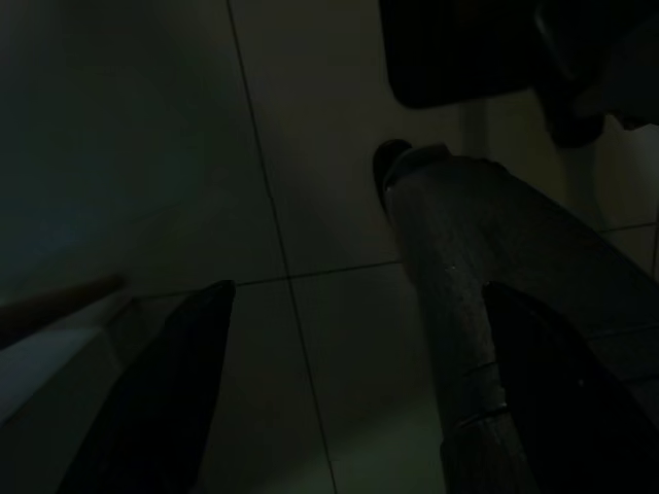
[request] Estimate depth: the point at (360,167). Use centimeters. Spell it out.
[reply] Fifty-nine centimetres.
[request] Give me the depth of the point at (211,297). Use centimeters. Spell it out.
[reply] Nine centimetres.
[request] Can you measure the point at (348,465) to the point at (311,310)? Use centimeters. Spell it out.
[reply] Thirty-four centimetres.
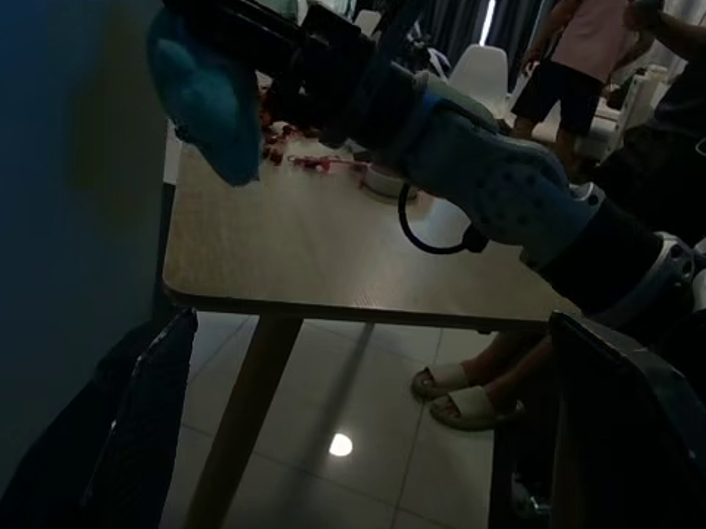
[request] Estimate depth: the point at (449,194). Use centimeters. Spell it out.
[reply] Thirty-four centimetres.
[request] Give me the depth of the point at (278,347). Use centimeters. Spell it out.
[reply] Sixty-nine centimetres.
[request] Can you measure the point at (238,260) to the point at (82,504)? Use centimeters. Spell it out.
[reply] Fifty-three centimetres.
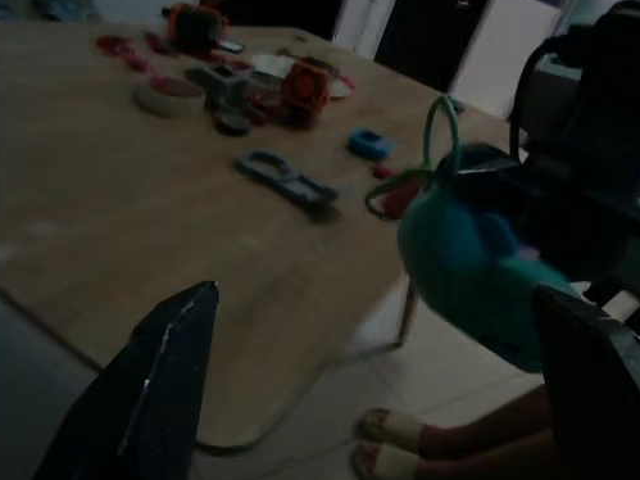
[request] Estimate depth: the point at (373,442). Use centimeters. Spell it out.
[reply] One hundred thirteen centimetres.
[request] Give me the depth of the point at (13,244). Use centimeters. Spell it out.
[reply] Thirty-seven centimetres.
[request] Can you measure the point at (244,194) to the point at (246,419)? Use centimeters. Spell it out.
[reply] Twenty-six centimetres.
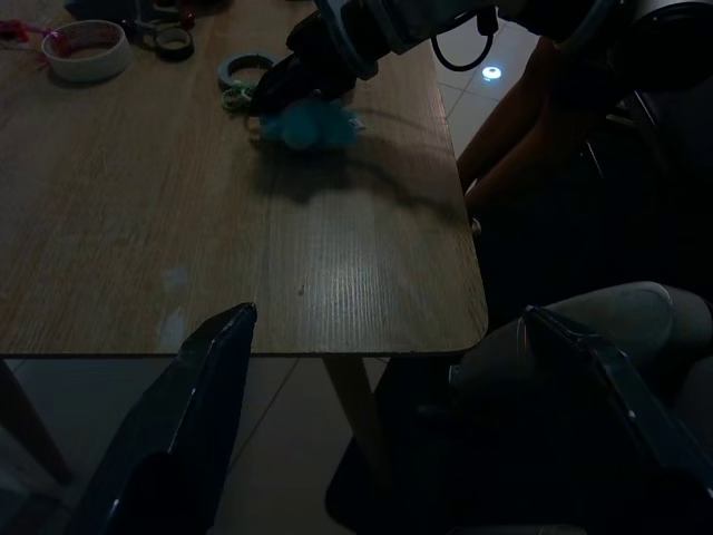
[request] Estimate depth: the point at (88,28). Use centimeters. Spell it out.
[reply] Forty-nine centimetres.
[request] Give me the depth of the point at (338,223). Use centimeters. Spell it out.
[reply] Thirty-five centimetres.
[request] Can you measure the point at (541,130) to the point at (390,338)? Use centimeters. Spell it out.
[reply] Eighty centimetres.
